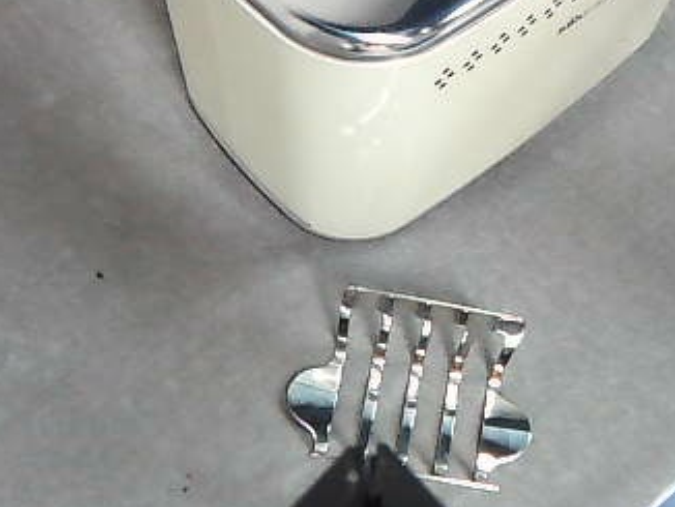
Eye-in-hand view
Q1. the spot at pixel <1, 390> or the spot at pixel <373, 44> nearer to camera
A1. the spot at pixel <373, 44>

Q2. need distance the spot at pixel <9, 152> to the spot at pixel <589, 348>
[millimetres]
A2. 313 mm

Q3. From the camera's viewpoint, is the spot at pixel <603, 503> closer in than the spot at pixel <137, 123>? True or false?
A3. true

Q4. How far is the spot at pixel <413, 443> from me, looking through this camera? [millimetres]
A4. 441 mm

Q5. I'm wondering how far the spot at pixel <373, 44> is from the spot at pixel <413, 443>. [millimetres]
A5. 204 mm

Q6. What's the 3D distance the spot at pixel <603, 503> to the spot at pixel <1, 390>? [millimetres]
A6. 288 mm

Q7. Give me the range from the camera to the spot at pixel <9, 152>. [millimetres]
A7. 497 mm

